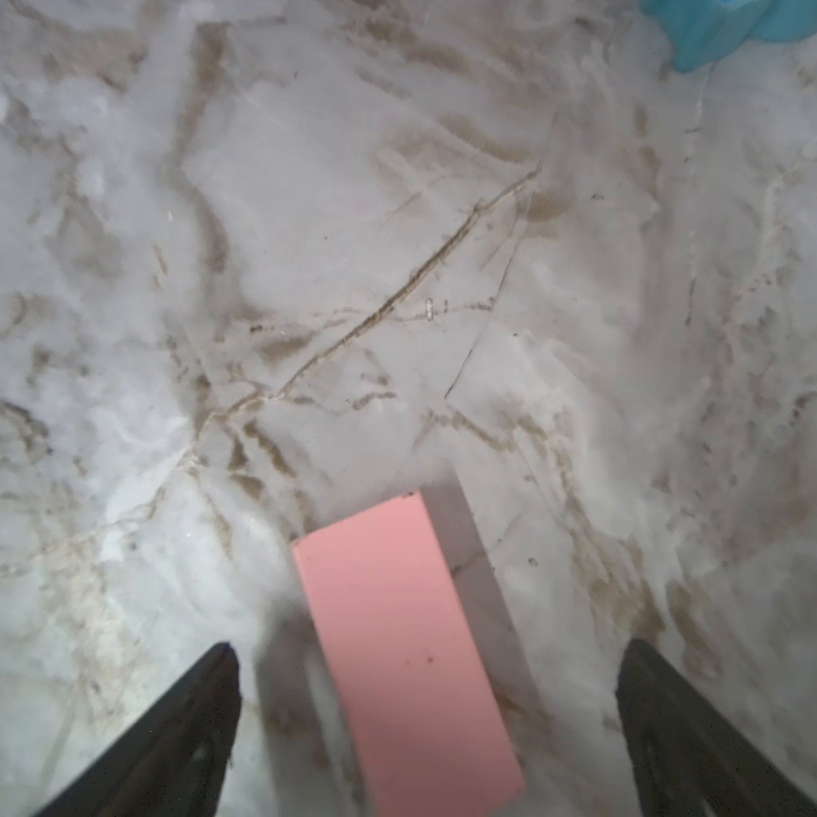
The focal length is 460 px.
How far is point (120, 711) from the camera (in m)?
0.102
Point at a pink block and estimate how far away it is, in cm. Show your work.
Pixel: (434, 747)
Opposite edges: (339, 693), (474, 644)
Span in the image = sqrt((474 - 339)**2 + (693 - 644)**2) = 144 px
Physical span ~ 2.9 cm
Depth = focal length * physical span / span in the image = 460 * 2.9 / 144 = 9.3 cm
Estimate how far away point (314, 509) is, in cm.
11.2
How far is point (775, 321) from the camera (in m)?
0.128
